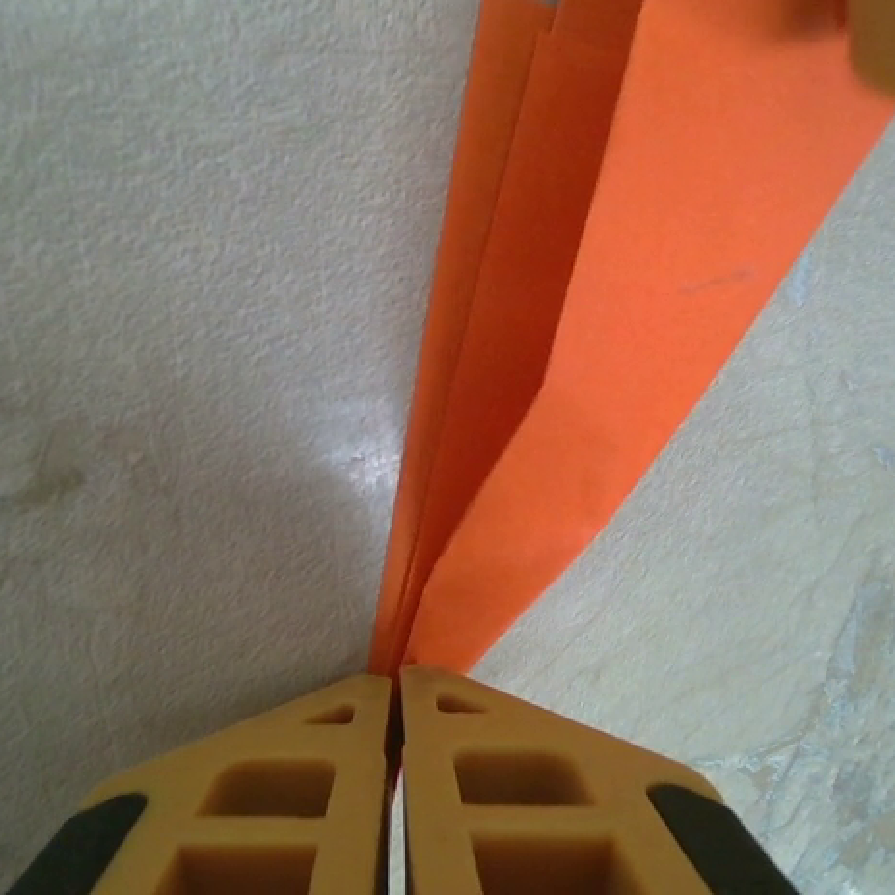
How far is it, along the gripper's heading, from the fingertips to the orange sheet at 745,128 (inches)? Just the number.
1.0
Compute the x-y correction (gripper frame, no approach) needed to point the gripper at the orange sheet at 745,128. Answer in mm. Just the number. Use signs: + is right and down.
+42, -65
